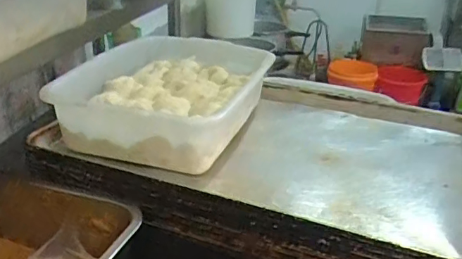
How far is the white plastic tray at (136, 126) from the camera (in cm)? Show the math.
Edge pixels: (40, 88), (242, 127)
True size ≈ 32.8 cm
Size in the image = √((242 − 40)² + (127 − 88)²) = 206 px
Focal length ≈ 490 px
Distance from the camera = focal length × true size ÷ size in the image = 490 × 32.8 ÷ 206 = 78.0 cm
